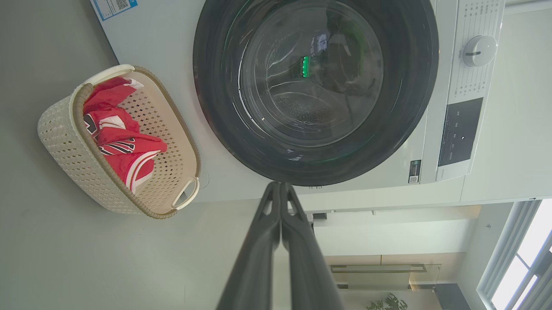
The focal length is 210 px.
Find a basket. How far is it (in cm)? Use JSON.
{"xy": [148, 104], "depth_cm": 47.1}
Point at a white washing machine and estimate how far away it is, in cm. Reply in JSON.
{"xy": [328, 89], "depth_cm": 50.7}
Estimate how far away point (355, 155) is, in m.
0.498
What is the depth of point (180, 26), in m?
0.443
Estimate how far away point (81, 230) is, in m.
0.381
